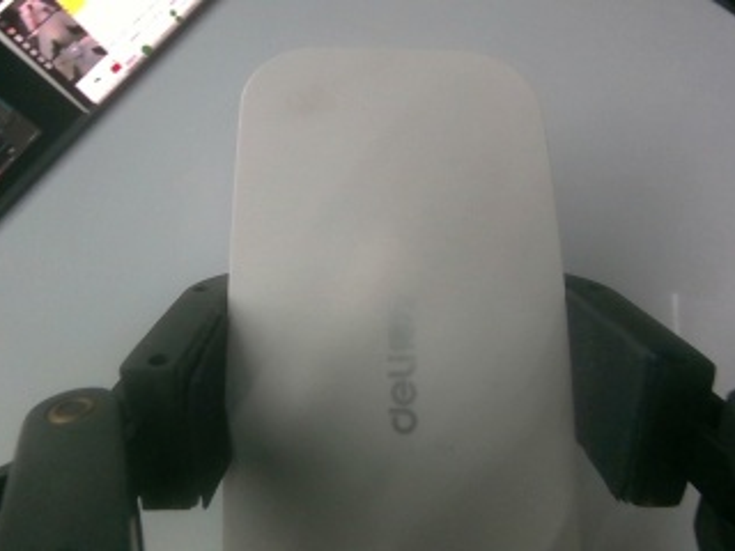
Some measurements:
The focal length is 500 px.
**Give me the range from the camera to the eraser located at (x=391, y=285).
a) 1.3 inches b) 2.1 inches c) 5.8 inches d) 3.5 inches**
d) 3.5 inches

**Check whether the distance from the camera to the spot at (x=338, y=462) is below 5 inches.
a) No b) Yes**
b) Yes

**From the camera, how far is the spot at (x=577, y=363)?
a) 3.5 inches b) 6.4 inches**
a) 3.5 inches

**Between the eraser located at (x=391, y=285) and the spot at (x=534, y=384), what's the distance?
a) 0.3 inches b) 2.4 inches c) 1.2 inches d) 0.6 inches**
c) 1.2 inches

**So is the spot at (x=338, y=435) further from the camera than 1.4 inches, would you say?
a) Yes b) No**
a) Yes

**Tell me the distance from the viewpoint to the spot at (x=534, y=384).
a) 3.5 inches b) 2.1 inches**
a) 3.5 inches

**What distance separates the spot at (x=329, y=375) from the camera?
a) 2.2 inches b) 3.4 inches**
b) 3.4 inches

